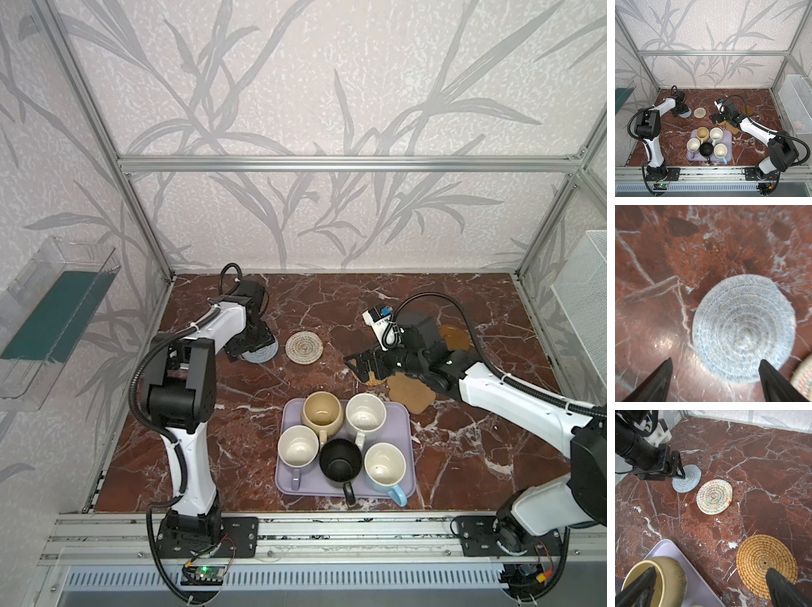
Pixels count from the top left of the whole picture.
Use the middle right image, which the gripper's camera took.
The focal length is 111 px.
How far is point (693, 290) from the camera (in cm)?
10.9
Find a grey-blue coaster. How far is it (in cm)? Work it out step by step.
Pixel: (743, 329)
Endpoints: (697, 356), (789, 302)
Apparent span = sqrt((789 - 697)^2 + (356 - 302)^2) = 107 px
Physical span: about 10.5 cm
Distance = focal length * physical span / apparent span = 111 * 10.5 / 107 = 10.9 cm
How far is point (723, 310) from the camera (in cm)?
10.7
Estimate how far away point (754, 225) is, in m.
0.100
